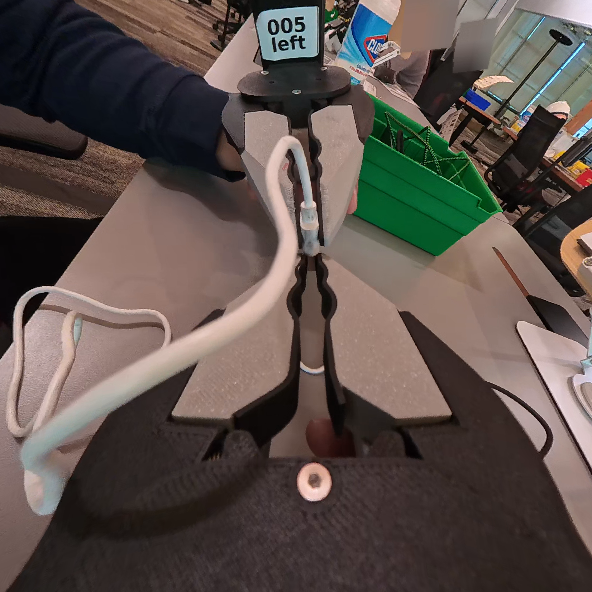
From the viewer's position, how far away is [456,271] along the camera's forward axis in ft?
1.38

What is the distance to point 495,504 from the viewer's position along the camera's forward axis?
4.7cm

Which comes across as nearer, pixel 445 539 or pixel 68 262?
pixel 445 539

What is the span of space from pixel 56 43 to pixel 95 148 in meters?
1.46

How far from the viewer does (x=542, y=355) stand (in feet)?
1.19

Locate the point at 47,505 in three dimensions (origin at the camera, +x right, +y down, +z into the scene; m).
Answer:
(-0.105, 0.089, 0.135)

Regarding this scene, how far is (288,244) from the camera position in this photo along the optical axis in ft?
0.26

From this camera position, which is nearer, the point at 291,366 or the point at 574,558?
the point at 574,558

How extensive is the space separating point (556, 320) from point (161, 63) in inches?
25.30

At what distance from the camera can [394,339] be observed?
0.08m

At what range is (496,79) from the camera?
3456 millimetres

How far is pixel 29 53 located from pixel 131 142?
3.65 inches

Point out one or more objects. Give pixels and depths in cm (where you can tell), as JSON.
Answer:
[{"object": "thin black cable", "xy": [549, 436]}, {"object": "plug", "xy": [309, 224], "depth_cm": 12.0}, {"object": "green bin", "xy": [415, 196], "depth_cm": 35.2}]

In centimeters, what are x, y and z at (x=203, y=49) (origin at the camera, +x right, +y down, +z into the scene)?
(-90.5, -244.8, 281.9)

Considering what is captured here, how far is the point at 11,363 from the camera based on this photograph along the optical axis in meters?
0.16

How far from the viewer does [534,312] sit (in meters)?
0.44

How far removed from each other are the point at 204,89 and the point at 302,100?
0.477 ft
